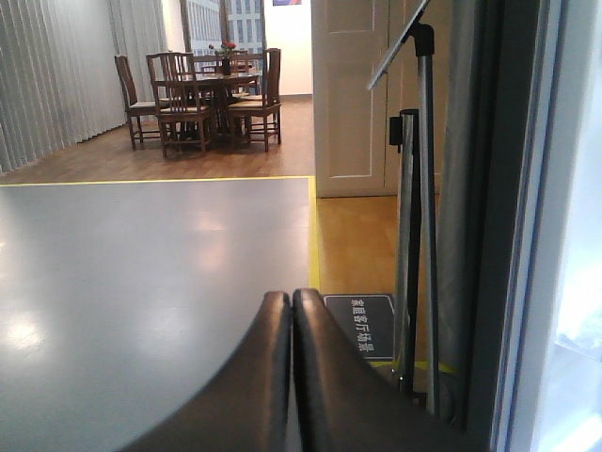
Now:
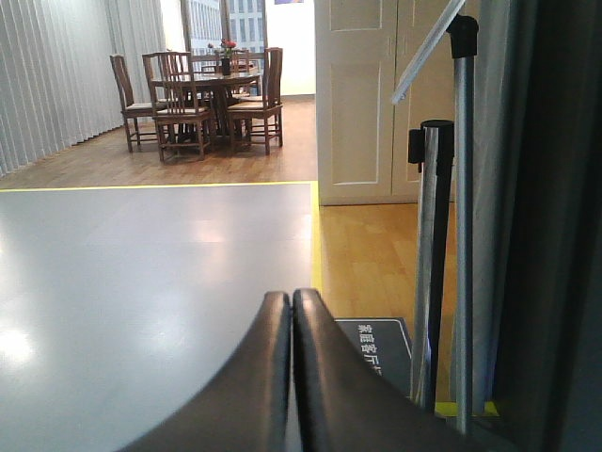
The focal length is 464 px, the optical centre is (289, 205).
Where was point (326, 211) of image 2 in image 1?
[323, 202]
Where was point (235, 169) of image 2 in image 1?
[236, 165]
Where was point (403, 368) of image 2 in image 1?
[390, 335]
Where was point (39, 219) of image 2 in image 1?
[50, 211]
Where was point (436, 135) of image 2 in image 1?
[411, 121]
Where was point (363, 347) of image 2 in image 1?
[355, 318]
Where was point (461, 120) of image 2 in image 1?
[424, 105]
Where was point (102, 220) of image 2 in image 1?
[110, 212]
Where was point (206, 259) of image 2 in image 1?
[211, 245]
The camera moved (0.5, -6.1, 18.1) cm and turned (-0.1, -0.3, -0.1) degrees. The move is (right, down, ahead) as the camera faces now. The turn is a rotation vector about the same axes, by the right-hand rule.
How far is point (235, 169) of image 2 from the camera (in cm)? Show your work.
In image 1: (236, 165)
Lens distortion: small
Without the rotation = (236, 165) rotated by (0.1, 0.3, 0.1) degrees = (239, 164)
Parallax in y = 164 − 169 = -5 px, too small to triangulate
Depth ≈ 411.7 cm
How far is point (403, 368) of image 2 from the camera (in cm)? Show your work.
In image 1: (390, 335)
Lens distortion: small
Without the rotation = (390, 335) rotated by (0.1, 0.3, 0.1) degrees = (392, 334)
Parallax in y = 334 − 368 = -34 px
Pixels from centre = 334 − 205 = 129 px
Depth = (focal length × move down − pixels from centre × move ahead) ÷ parallax = (464 × (-6.1) − 129 × 18.1) ÷ (-34) = (-2830.4 − 2334.9) ÷ (-34) = -5165.3 ÷ (-34) = 151.9 cm
